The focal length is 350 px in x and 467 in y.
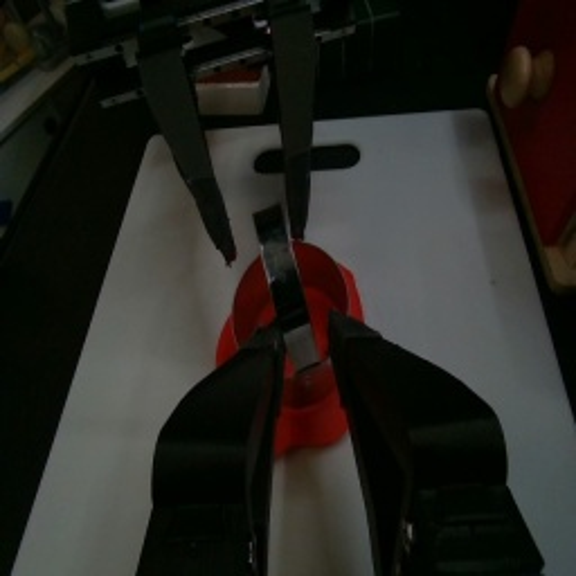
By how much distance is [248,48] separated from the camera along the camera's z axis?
17.0cm

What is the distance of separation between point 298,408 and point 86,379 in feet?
0.438

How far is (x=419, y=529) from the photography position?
2.79 inches

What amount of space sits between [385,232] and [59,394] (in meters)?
0.219

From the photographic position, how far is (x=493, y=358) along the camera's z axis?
0.188m

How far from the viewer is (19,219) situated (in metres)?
0.288

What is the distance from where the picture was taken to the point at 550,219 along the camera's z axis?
20.2cm

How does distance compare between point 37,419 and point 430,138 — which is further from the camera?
point 430,138

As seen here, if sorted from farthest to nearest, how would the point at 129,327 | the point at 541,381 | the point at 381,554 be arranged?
the point at 129,327 → the point at 541,381 → the point at 381,554

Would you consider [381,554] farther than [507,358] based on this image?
No

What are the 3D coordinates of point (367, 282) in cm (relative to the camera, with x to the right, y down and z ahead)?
(5.0, -0.3, 21.9)

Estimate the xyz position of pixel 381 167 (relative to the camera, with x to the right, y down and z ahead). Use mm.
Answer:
(70, -67, 261)

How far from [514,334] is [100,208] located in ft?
0.977

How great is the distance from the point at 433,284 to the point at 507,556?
163 millimetres

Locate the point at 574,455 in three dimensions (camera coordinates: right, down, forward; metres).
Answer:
(0.135, 0.059, 0.164)

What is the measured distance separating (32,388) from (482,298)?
27.6 cm

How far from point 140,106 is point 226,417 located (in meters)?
0.326

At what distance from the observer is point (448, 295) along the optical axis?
20.8cm

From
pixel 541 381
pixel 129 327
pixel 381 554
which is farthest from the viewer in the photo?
pixel 129 327

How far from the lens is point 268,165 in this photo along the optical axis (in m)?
0.278

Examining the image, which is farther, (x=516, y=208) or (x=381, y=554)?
(x=516, y=208)

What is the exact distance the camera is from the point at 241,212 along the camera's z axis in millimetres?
259

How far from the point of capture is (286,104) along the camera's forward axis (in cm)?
16.8
